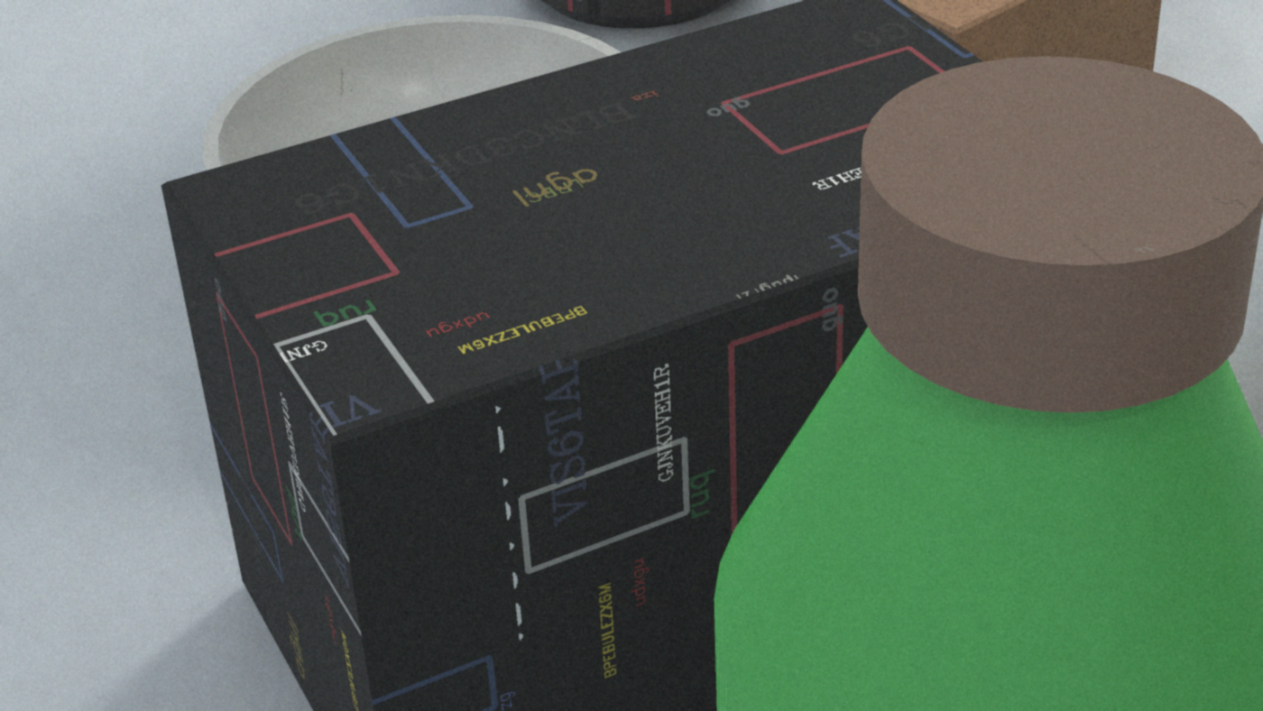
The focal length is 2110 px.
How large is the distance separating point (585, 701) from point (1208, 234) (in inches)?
6.51

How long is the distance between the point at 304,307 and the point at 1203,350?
14.6 centimetres

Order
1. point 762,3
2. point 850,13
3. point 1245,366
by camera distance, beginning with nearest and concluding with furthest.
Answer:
1. point 850,13
2. point 1245,366
3. point 762,3

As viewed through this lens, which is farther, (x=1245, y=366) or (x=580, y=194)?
(x=1245, y=366)

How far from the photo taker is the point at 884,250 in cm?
15.6

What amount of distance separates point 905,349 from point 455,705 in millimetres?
142

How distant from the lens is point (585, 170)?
0.976 ft

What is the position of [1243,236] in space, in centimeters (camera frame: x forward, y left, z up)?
(15.1, -4.4, 0.9)

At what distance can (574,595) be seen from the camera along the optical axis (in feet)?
0.932

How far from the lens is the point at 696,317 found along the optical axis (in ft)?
0.881

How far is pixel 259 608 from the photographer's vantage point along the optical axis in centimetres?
33.9

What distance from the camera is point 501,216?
0.289 metres

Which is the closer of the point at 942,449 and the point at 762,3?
the point at 942,449

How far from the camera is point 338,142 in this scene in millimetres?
307

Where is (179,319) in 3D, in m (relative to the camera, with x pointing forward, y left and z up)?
(0.408, 0.087, 0.007)

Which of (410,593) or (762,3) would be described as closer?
(410,593)

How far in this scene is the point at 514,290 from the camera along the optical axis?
0.274 m

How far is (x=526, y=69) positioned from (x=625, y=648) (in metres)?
0.186

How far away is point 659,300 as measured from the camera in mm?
271

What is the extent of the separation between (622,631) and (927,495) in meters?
0.135

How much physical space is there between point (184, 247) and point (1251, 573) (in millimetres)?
177

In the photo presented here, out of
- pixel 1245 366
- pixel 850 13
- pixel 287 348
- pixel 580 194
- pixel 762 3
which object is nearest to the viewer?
pixel 287 348

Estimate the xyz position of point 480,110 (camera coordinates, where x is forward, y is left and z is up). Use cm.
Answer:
(31.2, 2.2, 3.6)
